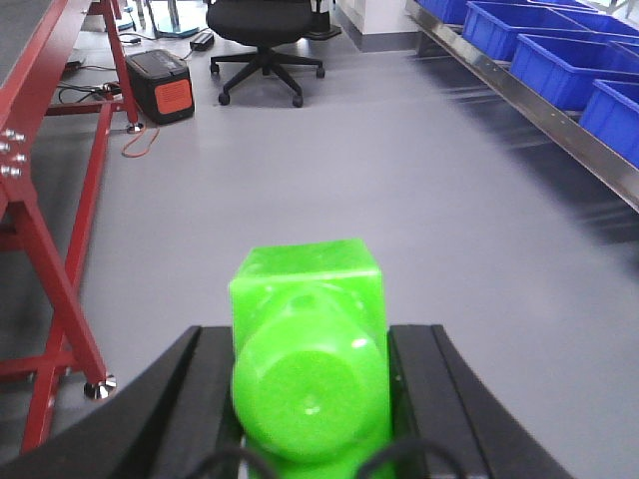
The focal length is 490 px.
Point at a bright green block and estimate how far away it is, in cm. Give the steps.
Pixel: (312, 396)
Endpoints: (235, 364), (388, 357)
Apparent size = sqrt((388 - 235)**2 + (364 - 357)**2) = 153 px
Real size ~ 2.8 cm
Distance = focal length * real size / apparent size = 490 * 2.8 / 153 = 9.0 cm
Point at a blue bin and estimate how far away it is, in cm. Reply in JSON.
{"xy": [611, 114], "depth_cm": 157.1}
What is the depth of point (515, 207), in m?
1.933
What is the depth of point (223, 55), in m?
2.714
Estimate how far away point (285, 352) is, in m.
0.085
